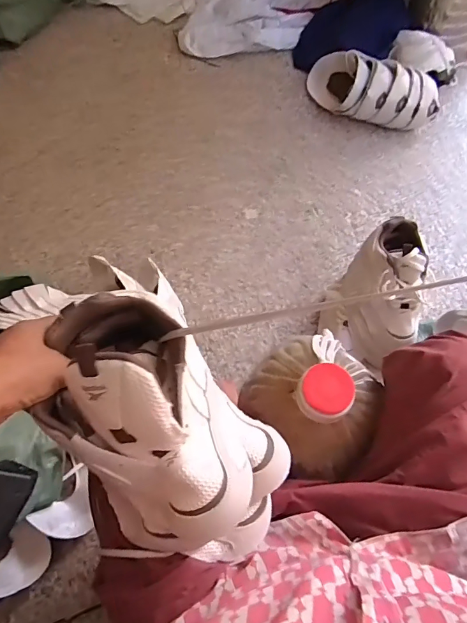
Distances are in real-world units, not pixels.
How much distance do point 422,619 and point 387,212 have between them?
96.0cm

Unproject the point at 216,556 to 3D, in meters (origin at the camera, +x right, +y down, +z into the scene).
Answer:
(-0.016, 0.238, 0.398)

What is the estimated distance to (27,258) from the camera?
104.5 centimetres

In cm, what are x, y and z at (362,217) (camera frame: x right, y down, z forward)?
(33.2, -24.0, 105.1)

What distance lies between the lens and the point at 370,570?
319 mm

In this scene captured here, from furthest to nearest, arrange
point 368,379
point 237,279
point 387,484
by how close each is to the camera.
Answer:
point 237,279 > point 368,379 > point 387,484

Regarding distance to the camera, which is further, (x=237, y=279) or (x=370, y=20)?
(x=370, y=20)

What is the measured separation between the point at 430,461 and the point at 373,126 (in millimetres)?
1037

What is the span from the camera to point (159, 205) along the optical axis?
109.0 centimetres

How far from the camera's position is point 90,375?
0.949 feet

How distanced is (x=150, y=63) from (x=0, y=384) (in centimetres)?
135.8

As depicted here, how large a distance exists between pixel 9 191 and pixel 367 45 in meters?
1.087

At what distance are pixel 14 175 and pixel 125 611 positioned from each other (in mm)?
1147

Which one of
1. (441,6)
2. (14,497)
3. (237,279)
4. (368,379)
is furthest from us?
(441,6)

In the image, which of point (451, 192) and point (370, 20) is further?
point (370, 20)

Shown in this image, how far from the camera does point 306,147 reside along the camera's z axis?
116.1cm

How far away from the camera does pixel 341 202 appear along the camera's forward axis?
1.078 metres

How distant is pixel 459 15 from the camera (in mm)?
1115

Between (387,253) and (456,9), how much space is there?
0.843 m

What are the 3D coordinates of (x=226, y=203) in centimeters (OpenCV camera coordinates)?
(-1.8, -28.4, 108.0)

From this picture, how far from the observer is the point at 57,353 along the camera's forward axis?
32.7 centimetres

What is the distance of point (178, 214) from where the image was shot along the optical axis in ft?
3.518

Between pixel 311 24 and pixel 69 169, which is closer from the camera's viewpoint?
pixel 69 169
